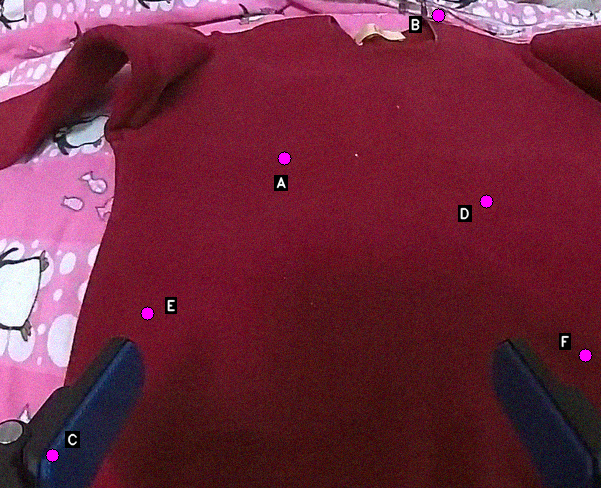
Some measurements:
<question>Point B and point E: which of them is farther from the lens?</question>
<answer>point B</answer>
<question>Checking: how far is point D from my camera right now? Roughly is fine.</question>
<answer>~202 millimeters</answer>
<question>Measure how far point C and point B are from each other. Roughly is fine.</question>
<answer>~472 millimeters</answer>
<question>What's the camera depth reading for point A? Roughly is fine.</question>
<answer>~227 millimeters</answer>
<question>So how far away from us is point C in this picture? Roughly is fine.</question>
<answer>~65 millimeters</answer>
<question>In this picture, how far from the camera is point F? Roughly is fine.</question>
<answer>~149 millimeters</answer>
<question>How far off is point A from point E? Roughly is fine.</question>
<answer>~110 millimeters</answer>
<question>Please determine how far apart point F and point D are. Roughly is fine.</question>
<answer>~92 millimeters</answer>
